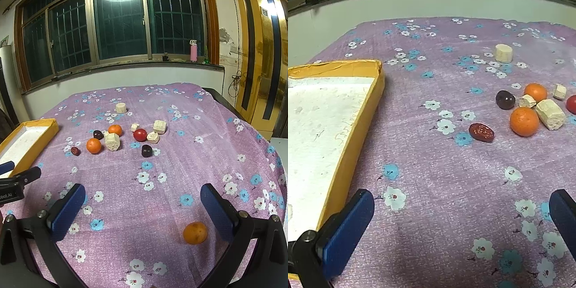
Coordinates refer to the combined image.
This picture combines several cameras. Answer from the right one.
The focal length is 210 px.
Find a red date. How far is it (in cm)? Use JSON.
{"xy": [481, 132], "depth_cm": 23.2}
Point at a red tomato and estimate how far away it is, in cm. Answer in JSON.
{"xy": [575, 104], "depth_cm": 27.3}
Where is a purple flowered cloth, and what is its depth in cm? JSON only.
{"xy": [451, 172], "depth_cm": 20.4}
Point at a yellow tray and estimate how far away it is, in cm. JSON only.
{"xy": [362, 117], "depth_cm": 21.0}
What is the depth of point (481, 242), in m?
0.15
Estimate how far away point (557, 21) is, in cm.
118.4
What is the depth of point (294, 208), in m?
0.15
